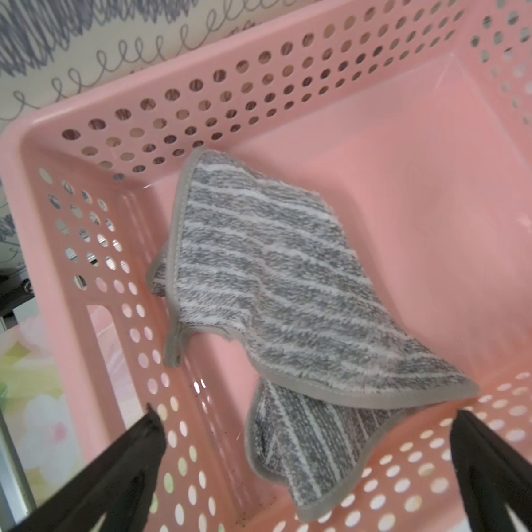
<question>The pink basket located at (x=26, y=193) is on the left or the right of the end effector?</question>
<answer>Left.</answer>
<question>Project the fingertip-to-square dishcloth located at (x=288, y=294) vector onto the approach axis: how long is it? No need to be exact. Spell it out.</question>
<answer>Eighty millimetres.</answer>
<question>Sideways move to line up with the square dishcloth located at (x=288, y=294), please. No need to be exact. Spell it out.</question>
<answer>Eleven millimetres to the left.</answer>
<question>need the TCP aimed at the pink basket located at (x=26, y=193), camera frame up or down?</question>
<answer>Up.</answer>
